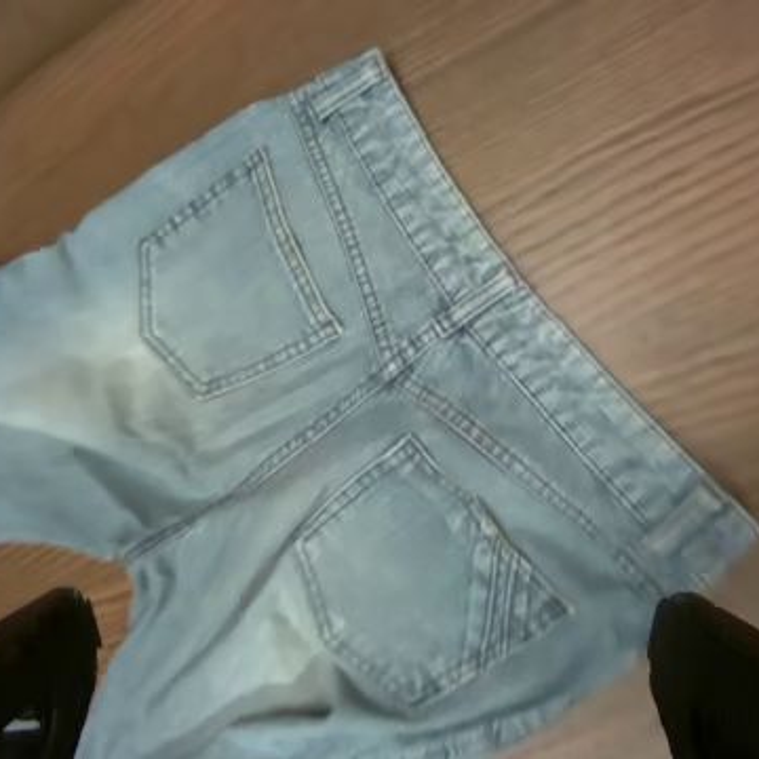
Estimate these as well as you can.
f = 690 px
[request] Am I, at my fingertips, closer than 600 millimeters to the back pocket near [239, 317]? (Y/N)
[reply] Y
